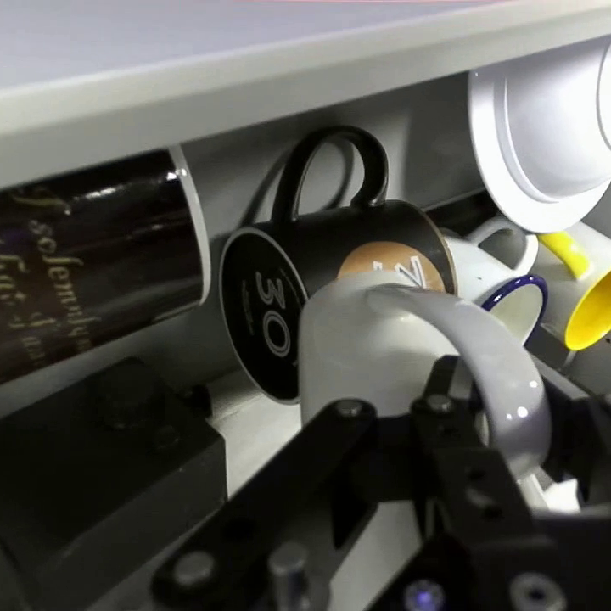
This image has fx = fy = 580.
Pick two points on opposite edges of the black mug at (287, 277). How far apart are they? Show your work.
Physical span ~ 11.1 cm
Endpoints: (225, 320), (400, 201)
Span in pixels = sqrt((400 - 225)**2 + (320 - 201)**2) = 212 px
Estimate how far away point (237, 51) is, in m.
0.106
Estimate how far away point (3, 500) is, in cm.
24.2
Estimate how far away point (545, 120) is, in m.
0.310
